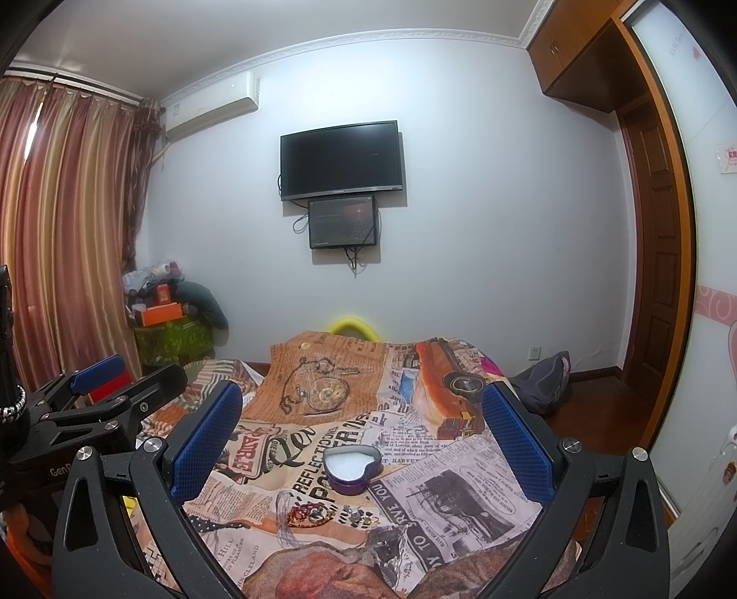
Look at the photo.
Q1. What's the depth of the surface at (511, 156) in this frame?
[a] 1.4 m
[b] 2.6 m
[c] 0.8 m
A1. a

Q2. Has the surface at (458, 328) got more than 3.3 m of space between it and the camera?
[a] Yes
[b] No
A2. b

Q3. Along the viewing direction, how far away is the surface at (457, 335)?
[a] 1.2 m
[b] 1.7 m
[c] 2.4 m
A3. b

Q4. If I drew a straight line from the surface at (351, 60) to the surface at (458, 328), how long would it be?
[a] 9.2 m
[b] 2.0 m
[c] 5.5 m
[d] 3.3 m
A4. b

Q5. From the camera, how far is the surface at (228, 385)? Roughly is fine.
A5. 0.1 m

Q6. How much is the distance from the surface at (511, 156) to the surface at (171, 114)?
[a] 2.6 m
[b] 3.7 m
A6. a

